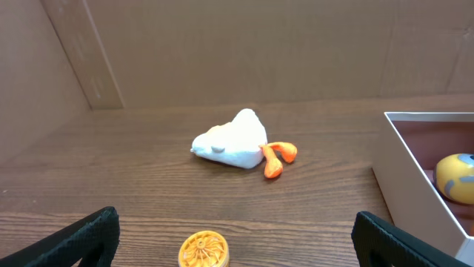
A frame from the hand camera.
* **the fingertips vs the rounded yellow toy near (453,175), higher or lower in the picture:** Lower.
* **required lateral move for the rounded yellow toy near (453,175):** Right.
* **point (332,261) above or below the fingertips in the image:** Below.
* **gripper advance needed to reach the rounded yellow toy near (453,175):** 15.3 centimetres.
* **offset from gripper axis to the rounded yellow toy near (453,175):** 24.7 centimetres to the right and 8.9 centimetres down.
